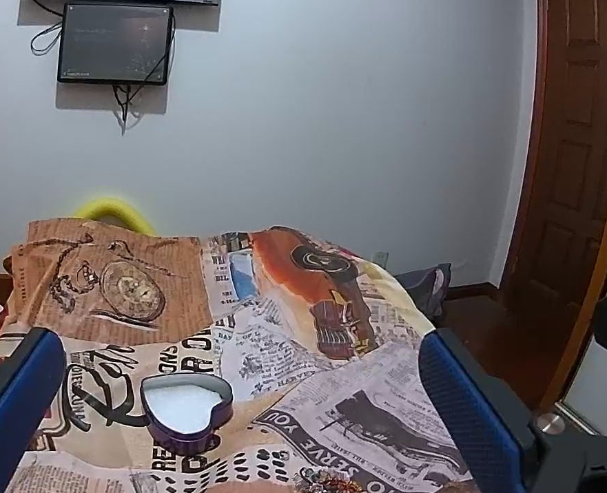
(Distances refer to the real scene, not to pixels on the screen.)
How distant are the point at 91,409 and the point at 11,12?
1.476 meters

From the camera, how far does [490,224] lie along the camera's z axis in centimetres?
226.2

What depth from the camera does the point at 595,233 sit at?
5.395ft

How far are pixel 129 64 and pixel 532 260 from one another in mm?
2121

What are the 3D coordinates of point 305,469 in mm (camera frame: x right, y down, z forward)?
(8, 201, 344)

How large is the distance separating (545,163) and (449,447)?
201.7cm

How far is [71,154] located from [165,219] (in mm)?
445

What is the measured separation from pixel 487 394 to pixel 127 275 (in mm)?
757

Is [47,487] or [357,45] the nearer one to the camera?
[47,487]

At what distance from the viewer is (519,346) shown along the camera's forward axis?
73.55 inches

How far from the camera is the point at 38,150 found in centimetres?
130.0

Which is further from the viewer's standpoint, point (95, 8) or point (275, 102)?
point (275, 102)

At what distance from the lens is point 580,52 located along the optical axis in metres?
1.624

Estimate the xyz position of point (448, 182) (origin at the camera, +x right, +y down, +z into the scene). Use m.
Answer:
(0.744, -0.308, 2.045)

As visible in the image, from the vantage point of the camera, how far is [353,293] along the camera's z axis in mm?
861

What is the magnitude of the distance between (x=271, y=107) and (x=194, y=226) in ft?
1.840

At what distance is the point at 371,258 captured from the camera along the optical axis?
2010 mm

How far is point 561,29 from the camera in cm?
170.8

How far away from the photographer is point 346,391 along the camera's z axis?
47.7 centimetres

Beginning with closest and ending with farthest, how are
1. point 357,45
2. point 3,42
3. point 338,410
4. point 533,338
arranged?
point 338,410
point 3,42
point 357,45
point 533,338

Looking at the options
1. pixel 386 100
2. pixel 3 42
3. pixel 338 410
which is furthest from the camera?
pixel 386 100

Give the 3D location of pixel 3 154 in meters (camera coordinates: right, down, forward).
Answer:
(-1.097, -0.326, 1.248)
